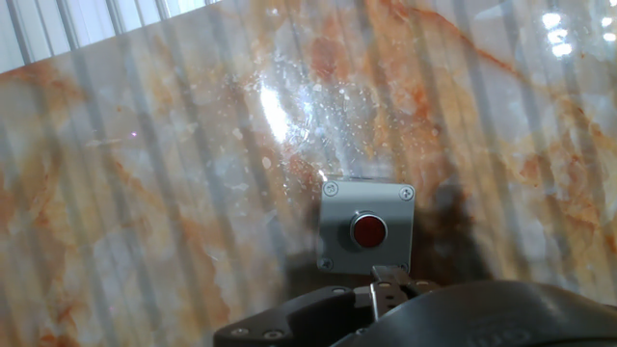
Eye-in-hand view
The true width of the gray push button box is 7.3 centimetres.
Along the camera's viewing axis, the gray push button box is 33.5 centimetres out.
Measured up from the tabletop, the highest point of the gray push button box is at 9.5 centimetres.
